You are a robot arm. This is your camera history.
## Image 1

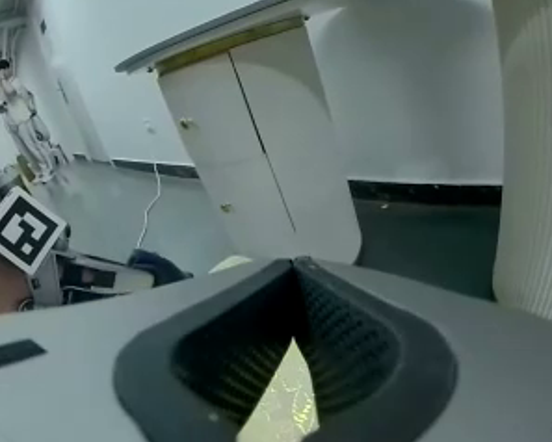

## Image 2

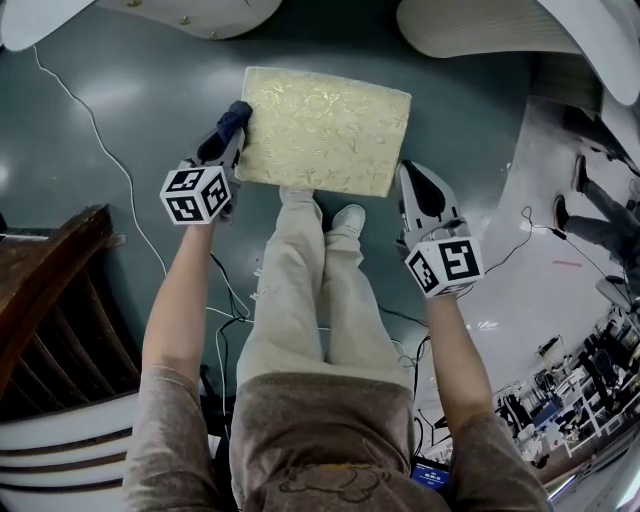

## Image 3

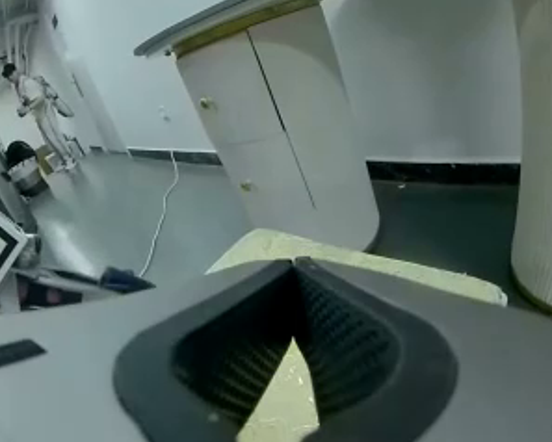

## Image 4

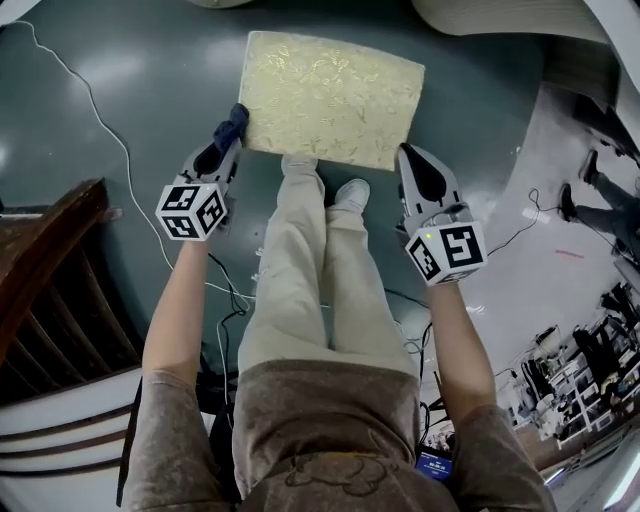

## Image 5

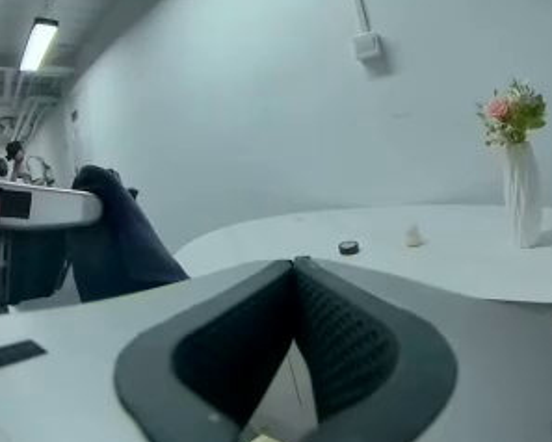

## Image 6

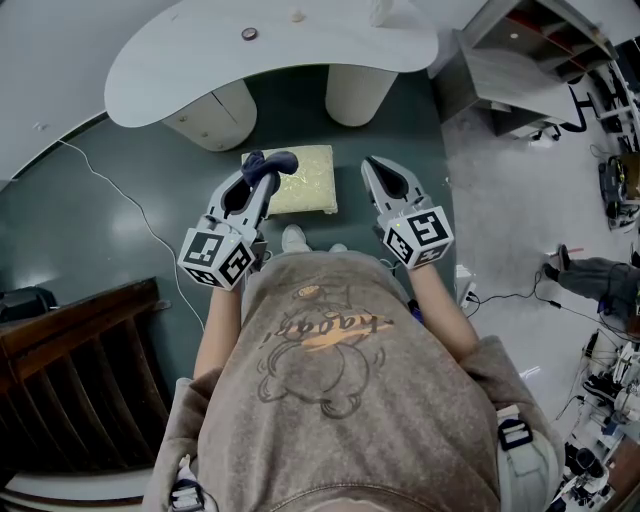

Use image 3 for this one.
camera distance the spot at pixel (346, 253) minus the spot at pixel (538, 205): -7cm
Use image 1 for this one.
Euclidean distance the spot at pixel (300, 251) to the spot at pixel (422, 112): 56cm
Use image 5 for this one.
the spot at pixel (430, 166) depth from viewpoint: 85cm
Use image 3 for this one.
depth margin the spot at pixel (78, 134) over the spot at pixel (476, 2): 339cm
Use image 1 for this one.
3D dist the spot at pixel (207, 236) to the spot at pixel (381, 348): 134cm
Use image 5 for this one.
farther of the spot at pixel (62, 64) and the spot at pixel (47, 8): The spot at pixel (62, 64)
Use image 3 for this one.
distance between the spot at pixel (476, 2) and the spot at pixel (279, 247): 78cm
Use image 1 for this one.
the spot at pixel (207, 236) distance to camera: 137cm
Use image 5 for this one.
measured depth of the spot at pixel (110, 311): 8cm
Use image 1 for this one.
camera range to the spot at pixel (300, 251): 75cm
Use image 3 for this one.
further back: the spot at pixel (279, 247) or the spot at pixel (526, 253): The spot at pixel (526, 253)
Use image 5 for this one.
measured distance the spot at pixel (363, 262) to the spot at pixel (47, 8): 310cm
